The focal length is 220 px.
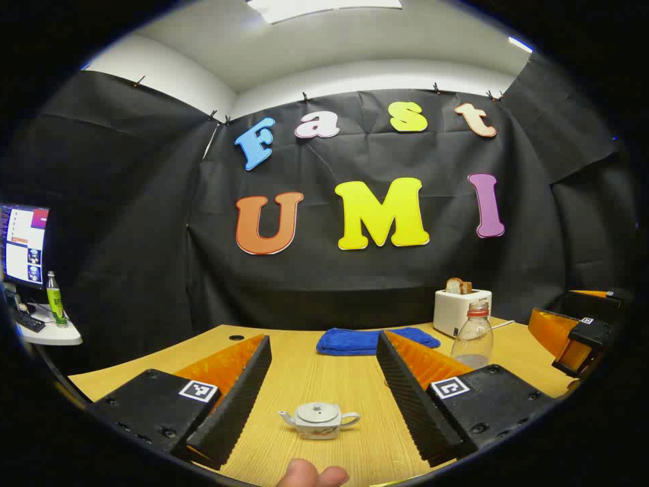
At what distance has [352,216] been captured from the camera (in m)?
0.744

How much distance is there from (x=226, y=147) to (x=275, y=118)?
0.312 meters

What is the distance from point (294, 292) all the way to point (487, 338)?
0.620m

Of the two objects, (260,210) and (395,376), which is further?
(260,210)

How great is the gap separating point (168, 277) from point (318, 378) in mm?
696

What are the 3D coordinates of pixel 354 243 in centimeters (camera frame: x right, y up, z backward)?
(10.3, 0.1, -72.7)

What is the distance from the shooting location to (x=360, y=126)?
0.818 metres

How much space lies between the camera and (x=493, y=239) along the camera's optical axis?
619 millimetres

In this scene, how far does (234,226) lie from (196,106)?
1039 mm

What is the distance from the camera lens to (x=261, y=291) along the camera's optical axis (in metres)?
0.737

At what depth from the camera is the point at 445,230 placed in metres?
0.669

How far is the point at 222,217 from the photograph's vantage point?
825 mm

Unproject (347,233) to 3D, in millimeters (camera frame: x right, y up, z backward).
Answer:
(79, 39, -738)

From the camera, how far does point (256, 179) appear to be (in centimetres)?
87.2

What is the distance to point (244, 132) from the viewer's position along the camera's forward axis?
94.9 cm

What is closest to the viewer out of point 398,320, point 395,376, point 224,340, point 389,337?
point 395,376

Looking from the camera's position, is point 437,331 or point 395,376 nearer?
point 395,376
